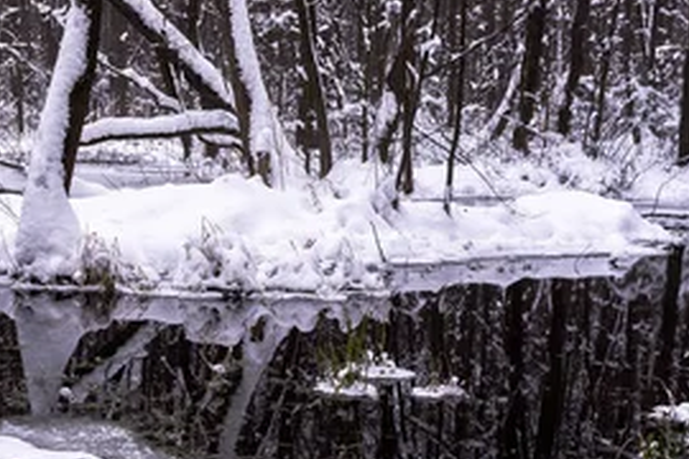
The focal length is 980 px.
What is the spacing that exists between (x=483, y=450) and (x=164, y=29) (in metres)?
7.07

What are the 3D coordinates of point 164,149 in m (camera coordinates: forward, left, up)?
(28.02, 5.20, 2.32)

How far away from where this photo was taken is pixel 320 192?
11.3 meters

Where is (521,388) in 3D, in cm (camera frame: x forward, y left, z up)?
(606, -105, -97)

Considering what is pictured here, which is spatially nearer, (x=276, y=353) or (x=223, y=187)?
(x=276, y=353)

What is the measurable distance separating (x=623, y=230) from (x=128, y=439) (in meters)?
9.64

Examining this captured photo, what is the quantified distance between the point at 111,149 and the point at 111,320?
21488mm

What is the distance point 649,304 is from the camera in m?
8.93

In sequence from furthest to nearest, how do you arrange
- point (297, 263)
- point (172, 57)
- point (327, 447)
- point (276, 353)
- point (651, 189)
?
point (651, 189) → point (172, 57) → point (297, 263) → point (276, 353) → point (327, 447)

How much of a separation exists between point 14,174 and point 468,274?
4958 millimetres

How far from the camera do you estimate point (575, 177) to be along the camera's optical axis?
18.7 m

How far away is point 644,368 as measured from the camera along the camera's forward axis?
671cm

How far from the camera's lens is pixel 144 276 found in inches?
348

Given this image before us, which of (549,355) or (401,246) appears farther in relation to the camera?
(401,246)

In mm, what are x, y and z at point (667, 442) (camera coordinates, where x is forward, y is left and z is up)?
(4818, -1496, -1011)

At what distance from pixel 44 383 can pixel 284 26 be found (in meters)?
17.4

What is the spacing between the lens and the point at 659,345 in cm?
738

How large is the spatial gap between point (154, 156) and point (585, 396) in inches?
847

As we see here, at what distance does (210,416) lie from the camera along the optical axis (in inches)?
206

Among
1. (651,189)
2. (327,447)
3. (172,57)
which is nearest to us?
(327,447)

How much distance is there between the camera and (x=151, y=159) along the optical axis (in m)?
25.4

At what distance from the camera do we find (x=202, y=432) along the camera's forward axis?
495cm

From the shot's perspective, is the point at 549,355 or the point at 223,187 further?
the point at 223,187
